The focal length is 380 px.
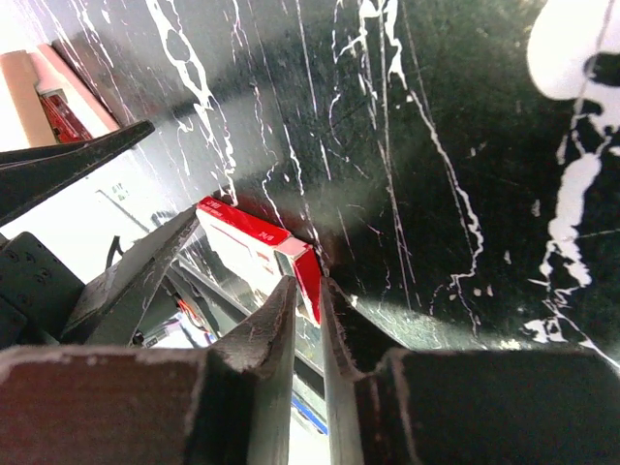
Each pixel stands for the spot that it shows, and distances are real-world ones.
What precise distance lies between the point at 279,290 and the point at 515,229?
7.4 centimetres

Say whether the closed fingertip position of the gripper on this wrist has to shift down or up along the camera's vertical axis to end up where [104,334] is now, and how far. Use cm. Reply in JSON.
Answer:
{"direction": "down", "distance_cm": 2.1}

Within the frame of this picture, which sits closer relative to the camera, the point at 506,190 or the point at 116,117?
the point at 506,190

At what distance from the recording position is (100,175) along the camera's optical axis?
1.545ft

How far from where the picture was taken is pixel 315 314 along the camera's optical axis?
156 mm

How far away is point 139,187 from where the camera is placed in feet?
1.084

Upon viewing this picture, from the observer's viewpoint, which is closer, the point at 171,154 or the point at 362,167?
the point at 362,167

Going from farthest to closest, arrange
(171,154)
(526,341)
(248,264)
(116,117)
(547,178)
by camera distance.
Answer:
(116,117) > (171,154) > (248,264) > (526,341) > (547,178)

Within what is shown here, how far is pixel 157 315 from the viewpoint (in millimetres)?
444

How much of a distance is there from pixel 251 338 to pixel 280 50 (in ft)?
0.231

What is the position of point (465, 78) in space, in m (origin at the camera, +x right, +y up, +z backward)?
(0.026, 0.027, -0.064)

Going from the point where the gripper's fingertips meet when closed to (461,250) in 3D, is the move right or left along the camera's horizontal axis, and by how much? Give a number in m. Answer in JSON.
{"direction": "right", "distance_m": 0.036}

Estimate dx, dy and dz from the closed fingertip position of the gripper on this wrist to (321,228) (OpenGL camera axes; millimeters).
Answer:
(4, 22, 19)

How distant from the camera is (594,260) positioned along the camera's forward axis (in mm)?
65

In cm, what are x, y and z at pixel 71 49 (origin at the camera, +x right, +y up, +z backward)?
(-15.6, 12.0, -24.2)

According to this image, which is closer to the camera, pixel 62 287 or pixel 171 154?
pixel 62 287

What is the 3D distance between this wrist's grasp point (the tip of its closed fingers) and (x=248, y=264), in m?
0.037

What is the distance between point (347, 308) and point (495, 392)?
75 mm

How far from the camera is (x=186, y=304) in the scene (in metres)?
0.452

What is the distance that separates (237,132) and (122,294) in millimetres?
89

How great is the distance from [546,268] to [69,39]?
28.2 cm

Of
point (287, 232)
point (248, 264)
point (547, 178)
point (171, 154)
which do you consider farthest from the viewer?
point (171, 154)

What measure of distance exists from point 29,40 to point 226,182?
0.290 meters

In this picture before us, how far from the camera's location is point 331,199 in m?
0.115

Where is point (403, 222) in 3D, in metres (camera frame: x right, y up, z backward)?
(0.023, 0.004, -0.097)

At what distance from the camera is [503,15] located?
0.055 m

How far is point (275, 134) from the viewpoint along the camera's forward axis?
11.8 cm
